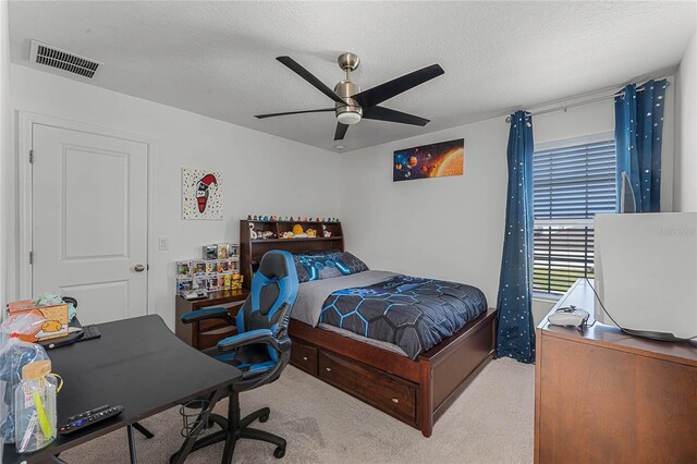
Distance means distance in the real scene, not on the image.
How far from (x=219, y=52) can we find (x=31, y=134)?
65.4 inches

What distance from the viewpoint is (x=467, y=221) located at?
3617 mm

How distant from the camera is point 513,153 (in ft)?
10.3

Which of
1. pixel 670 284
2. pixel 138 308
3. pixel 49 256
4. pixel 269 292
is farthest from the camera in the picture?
pixel 138 308

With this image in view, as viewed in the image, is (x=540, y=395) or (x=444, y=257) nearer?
(x=540, y=395)

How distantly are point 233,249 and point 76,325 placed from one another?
74.3 inches

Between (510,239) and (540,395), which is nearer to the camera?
(540,395)

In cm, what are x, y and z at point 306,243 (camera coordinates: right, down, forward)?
(-60, 16, 440)

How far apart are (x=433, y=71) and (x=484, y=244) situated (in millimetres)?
2230

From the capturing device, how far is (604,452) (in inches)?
47.6

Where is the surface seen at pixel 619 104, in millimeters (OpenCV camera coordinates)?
(2265, -1071, 2594)

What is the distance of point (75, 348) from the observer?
1479 mm

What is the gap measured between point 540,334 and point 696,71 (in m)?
1.95

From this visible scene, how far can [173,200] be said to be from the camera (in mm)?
3211

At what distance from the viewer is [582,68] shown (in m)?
2.33

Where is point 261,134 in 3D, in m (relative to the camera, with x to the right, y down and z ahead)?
(-1.10, -1.24, 3.96)

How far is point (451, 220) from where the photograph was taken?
375 centimetres

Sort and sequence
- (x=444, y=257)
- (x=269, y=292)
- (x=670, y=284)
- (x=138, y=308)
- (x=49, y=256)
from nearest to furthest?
(x=670, y=284), (x=269, y=292), (x=49, y=256), (x=138, y=308), (x=444, y=257)

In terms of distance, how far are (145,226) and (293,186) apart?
6.21 feet

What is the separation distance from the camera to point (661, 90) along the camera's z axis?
2400mm

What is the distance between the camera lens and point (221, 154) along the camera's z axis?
3.57 meters

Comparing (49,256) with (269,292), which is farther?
(49,256)

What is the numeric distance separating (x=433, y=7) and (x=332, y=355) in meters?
2.54
